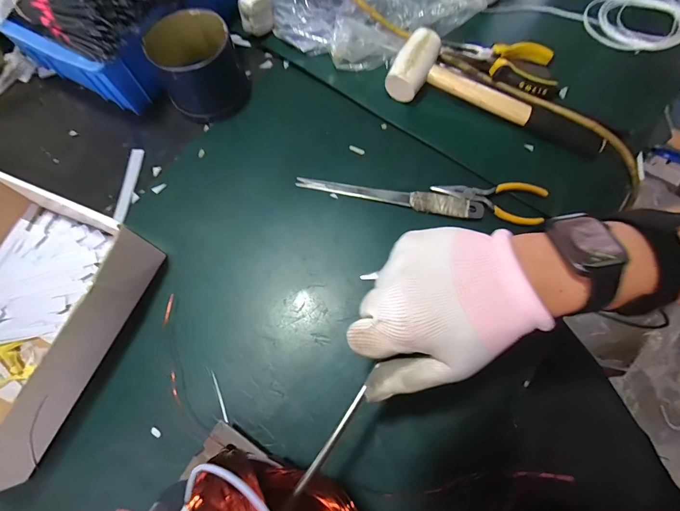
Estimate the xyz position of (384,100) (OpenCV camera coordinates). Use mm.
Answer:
(60, -207, 463)

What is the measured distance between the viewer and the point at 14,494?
1.014ft

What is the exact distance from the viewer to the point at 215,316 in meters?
0.358

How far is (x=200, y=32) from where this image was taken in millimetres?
438

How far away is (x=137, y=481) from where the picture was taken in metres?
0.313

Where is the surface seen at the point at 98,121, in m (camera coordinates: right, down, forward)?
(-0.319, -0.177, 0.455)

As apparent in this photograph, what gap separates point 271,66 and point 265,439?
459mm

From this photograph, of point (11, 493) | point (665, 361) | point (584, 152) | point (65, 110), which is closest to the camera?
point (11, 493)

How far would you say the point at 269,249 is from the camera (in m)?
0.387

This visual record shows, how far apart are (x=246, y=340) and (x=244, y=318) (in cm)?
2.2

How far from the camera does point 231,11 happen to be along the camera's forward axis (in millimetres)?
488

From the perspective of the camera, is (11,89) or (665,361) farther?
(665,361)

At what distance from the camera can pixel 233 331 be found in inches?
13.93

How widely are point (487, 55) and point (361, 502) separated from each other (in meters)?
0.506

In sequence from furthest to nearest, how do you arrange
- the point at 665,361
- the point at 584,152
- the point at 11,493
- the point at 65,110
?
the point at 665,361
the point at 65,110
the point at 584,152
the point at 11,493

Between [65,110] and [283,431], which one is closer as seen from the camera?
[283,431]

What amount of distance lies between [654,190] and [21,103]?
1156 millimetres

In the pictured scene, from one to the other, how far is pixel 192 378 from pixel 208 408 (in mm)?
32

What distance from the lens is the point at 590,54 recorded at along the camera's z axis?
1.581ft

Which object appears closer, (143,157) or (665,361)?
(143,157)

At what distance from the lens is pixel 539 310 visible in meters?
0.207

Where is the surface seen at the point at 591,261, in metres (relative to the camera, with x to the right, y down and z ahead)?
(0.148, 0.003, 0.202)

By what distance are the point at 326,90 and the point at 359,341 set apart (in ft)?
1.185
